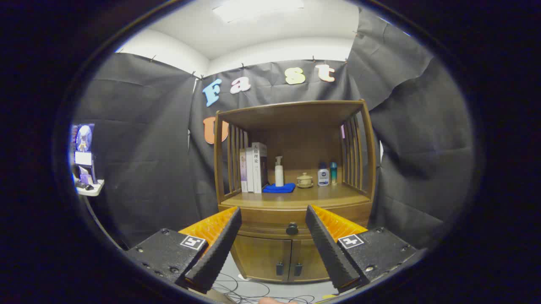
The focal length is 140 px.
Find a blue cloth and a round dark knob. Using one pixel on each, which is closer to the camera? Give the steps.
Blue cloth: pixel (271, 189), depth ≈ 61.9 cm
Round dark knob: pixel (292, 230), depth ≈ 34.0 cm
Depths: 34.0 < 61.9
Answer: round dark knob
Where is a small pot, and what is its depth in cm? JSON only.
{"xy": [305, 183], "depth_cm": 65.3}
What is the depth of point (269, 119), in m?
0.571
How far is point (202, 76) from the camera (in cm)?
124.3
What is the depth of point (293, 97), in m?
1.123
